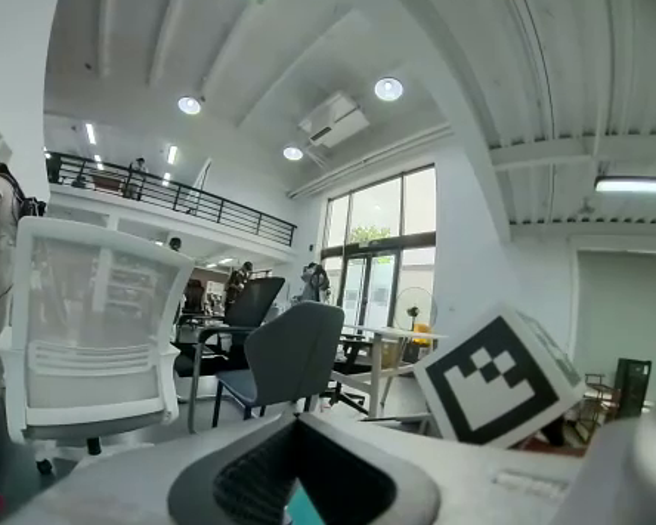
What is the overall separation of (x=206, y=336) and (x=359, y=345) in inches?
37.60

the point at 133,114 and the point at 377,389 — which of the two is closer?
the point at 377,389

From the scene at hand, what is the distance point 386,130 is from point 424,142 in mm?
977

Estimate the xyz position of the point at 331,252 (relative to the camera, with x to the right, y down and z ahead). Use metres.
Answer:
(0.099, -0.266, 5.748)

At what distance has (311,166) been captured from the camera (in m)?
6.38

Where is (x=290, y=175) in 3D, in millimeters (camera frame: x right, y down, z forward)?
(-1067, -2648, 6547)

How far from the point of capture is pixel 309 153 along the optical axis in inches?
212.77

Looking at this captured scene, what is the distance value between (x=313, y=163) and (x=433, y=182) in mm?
3376

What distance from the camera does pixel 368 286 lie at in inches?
192.96

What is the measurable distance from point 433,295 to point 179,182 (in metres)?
6.16

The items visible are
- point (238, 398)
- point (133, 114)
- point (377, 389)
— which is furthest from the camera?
point (133, 114)

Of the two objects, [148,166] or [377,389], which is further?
[148,166]

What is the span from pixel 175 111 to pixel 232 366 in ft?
20.12

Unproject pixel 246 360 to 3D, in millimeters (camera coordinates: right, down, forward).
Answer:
(-467, 564, 1147)

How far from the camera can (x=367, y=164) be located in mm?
4992

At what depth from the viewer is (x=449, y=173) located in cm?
393.0

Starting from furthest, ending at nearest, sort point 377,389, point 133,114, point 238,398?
point 133,114 > point 377,389 > point 238,398

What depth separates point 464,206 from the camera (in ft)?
12.02

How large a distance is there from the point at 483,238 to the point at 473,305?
3.496 ft

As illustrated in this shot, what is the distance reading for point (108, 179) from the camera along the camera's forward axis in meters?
3.60

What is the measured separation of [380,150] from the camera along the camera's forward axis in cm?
448.4

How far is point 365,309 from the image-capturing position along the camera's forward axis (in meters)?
4.80

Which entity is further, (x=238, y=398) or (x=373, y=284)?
(x=373, y=284)
